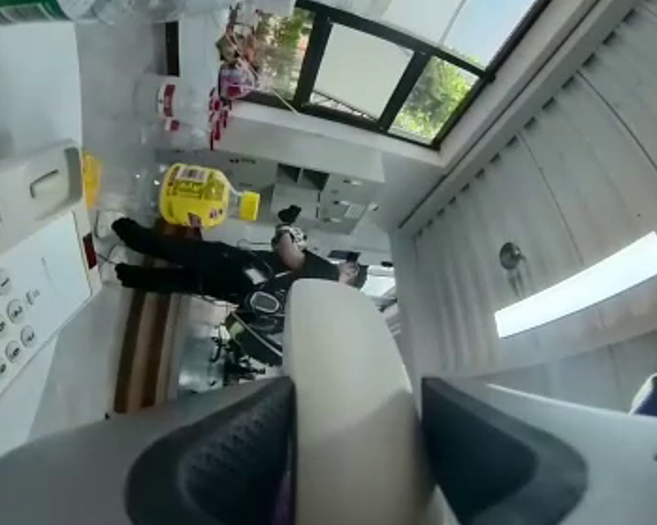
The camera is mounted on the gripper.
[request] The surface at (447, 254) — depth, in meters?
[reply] 3.003 meters
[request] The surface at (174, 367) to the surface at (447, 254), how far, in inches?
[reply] 119.1 inches
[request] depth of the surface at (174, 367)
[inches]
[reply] 96.0 inches
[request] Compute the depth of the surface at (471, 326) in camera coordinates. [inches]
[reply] 98.7 inches
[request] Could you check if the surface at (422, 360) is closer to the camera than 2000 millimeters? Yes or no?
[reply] no
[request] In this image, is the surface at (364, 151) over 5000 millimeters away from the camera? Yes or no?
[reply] no
